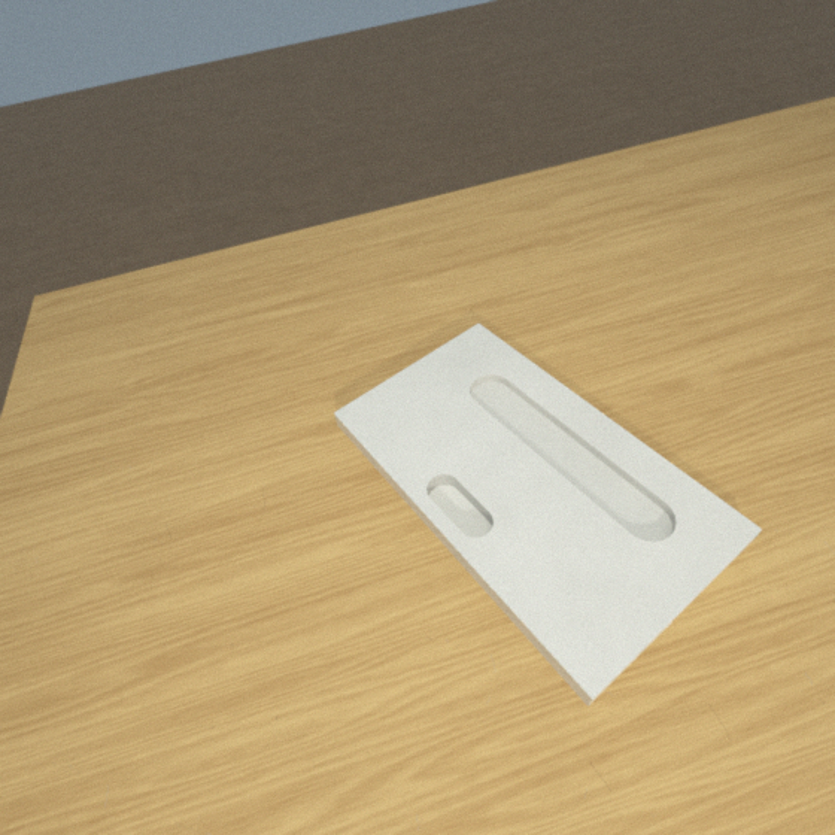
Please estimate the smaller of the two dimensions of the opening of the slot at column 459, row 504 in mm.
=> 18
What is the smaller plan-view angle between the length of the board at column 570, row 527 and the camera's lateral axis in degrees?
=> 53
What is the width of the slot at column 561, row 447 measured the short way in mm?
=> 27
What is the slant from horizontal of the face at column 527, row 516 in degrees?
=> 0
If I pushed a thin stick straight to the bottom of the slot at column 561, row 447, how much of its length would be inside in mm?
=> 7
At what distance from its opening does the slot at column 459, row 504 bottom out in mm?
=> 11
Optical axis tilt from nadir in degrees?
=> 39
